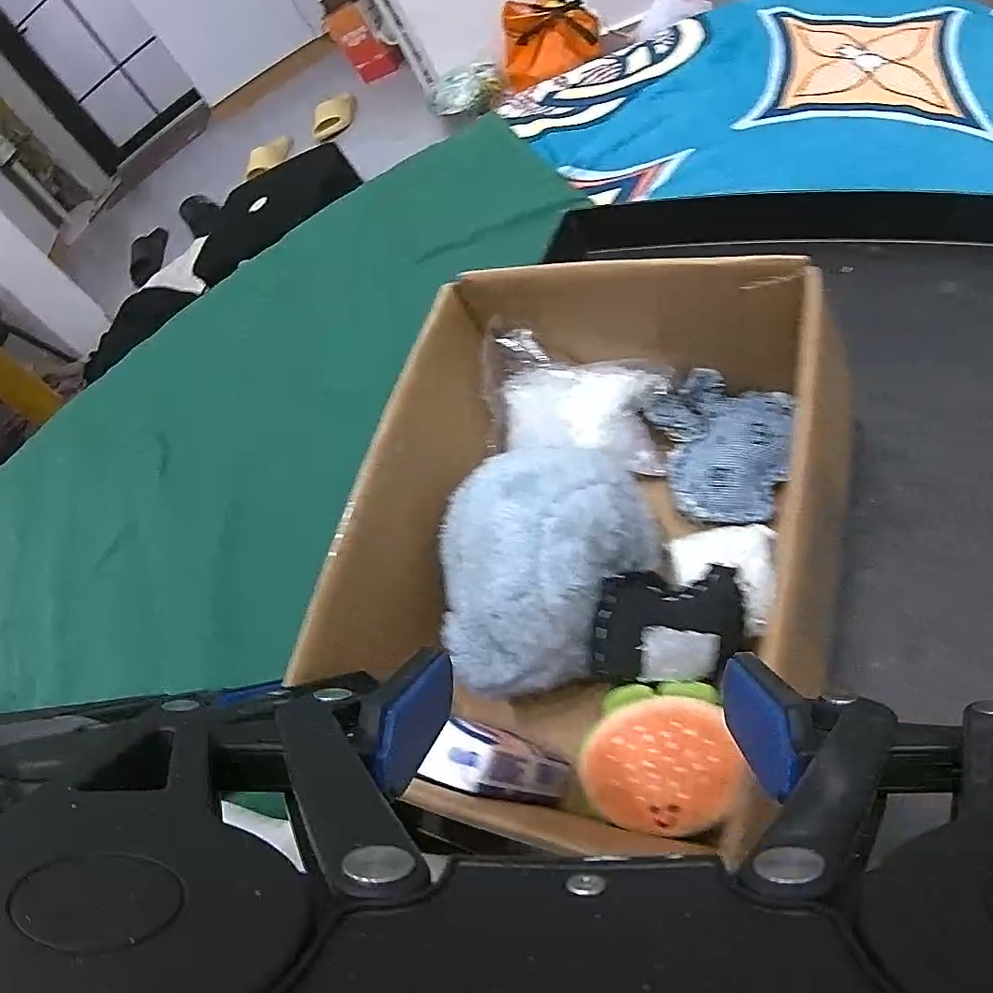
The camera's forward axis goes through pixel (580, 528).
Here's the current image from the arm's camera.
Measured from the camera, what are the coordinates of the fluffy light-blue plush along x forward, y right, z down? Please use centimeters.
=> 22.9, -1.6, 1.1
